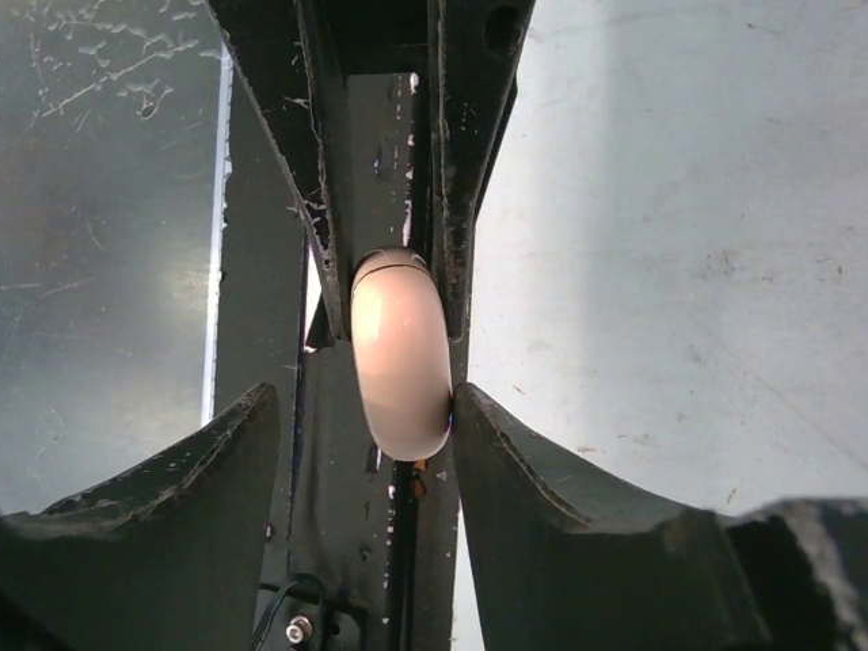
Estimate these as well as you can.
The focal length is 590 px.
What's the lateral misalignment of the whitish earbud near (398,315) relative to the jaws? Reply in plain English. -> 0.008 meters right.
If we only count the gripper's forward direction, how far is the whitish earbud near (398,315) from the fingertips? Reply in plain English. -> About 0.005 meters along the axis.
